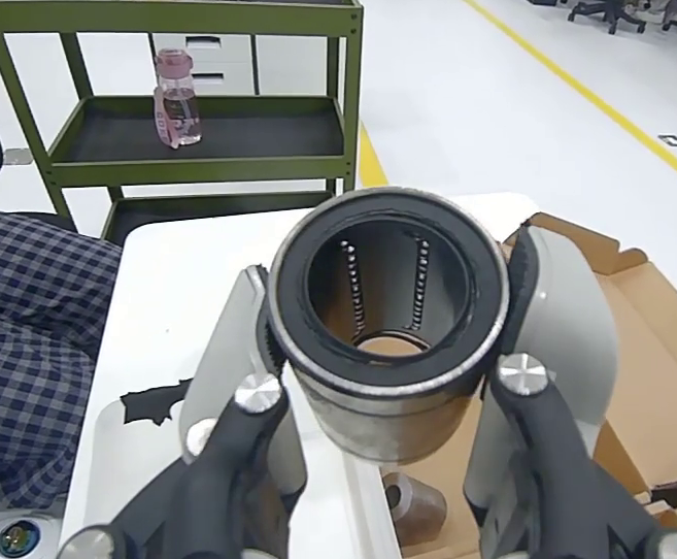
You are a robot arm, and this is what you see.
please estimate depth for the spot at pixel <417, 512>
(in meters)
About 0.370 meters
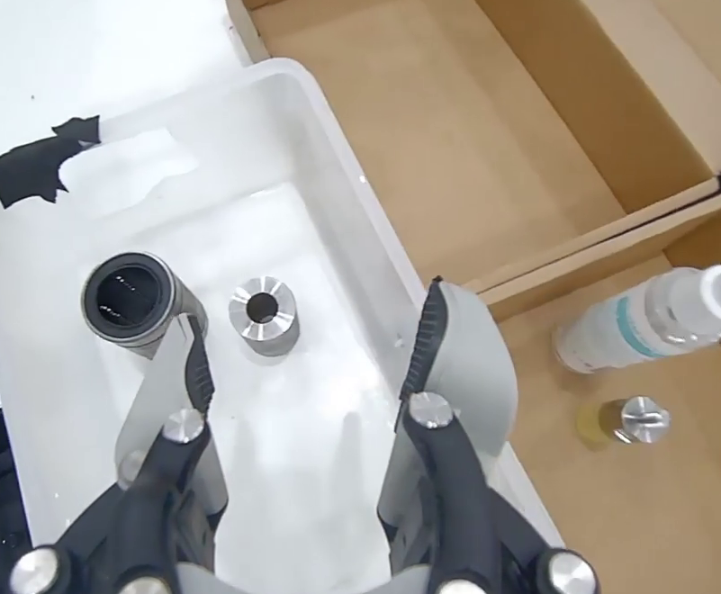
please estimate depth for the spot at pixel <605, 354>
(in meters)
About 0.243 meters
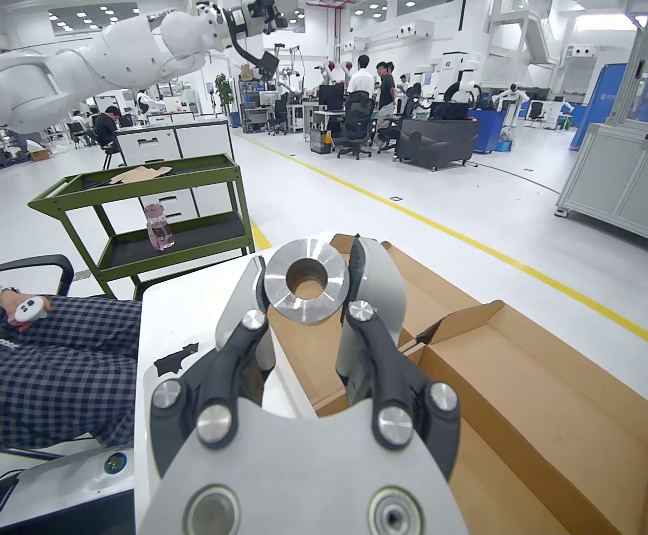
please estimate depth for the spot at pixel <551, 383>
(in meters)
About 0.356 meters
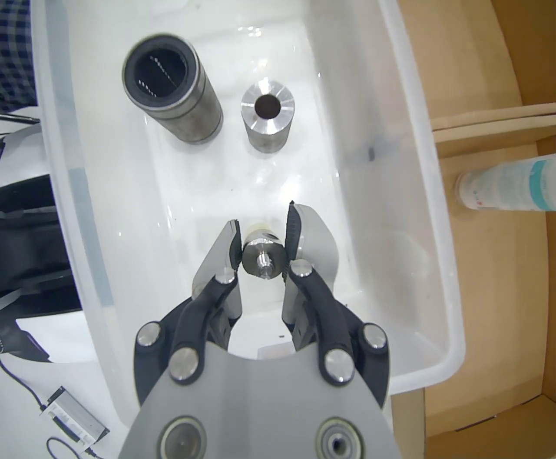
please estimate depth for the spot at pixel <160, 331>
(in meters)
About 0.070 meters
